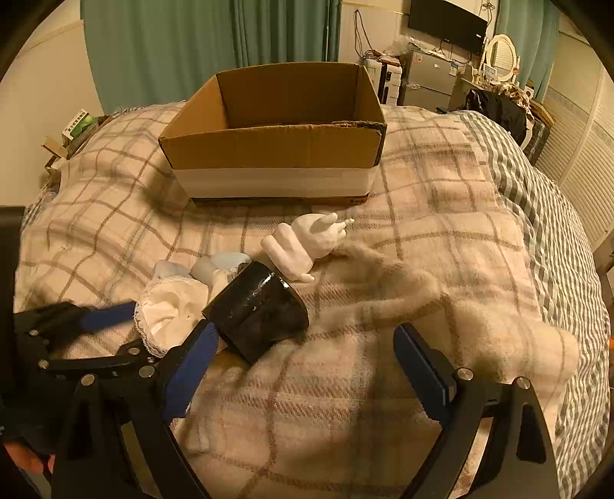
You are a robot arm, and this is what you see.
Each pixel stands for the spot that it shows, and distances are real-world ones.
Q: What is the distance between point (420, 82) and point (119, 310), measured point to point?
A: 2047 millimetres.
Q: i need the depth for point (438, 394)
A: 63 millimetres.
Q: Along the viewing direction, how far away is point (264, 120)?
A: 341 millimetres.
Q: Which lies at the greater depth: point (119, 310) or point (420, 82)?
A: Point (420, 82).
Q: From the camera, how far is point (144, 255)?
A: 212 millimetres.
